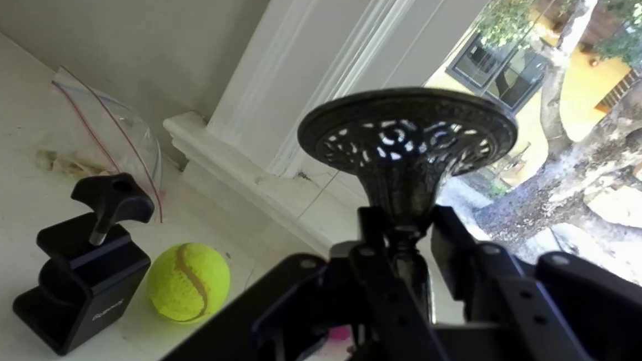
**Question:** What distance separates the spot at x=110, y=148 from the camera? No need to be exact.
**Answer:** Estimated at 329 mm.

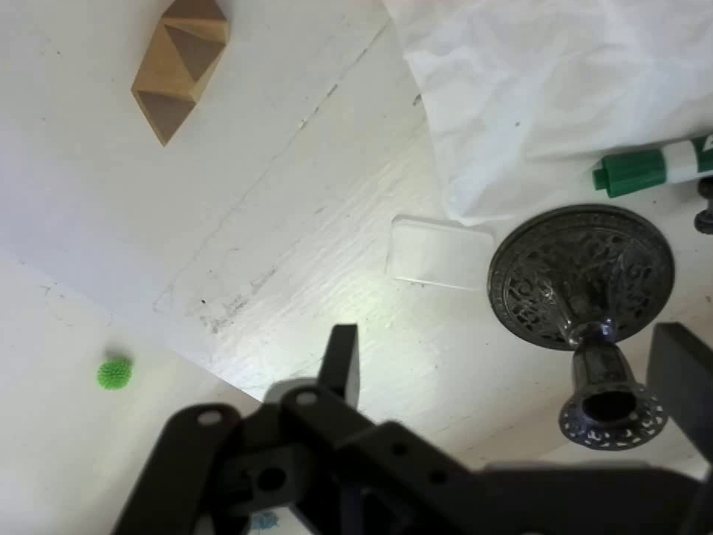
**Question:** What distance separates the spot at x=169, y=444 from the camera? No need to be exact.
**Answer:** Estimated at 103 mm.

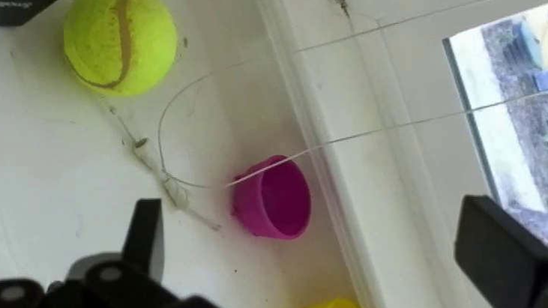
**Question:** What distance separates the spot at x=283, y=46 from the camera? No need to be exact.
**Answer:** Estimated at 390 mm.

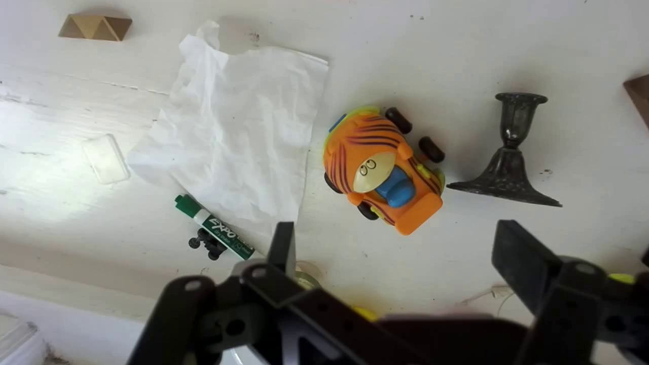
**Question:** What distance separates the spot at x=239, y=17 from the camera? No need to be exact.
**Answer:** Estimated at 350 mm.

